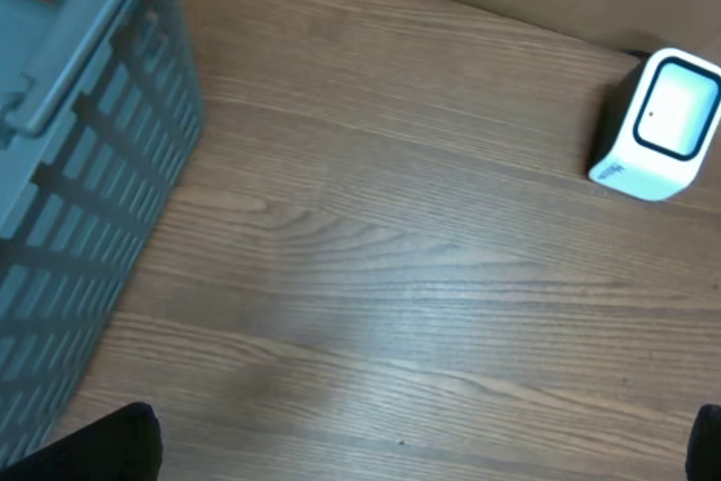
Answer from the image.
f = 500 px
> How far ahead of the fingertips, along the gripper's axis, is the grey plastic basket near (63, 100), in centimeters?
12.2cm
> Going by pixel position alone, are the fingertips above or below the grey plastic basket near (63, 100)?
Below
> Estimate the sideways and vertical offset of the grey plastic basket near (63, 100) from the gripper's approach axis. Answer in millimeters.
Left 132mm, up 43mm
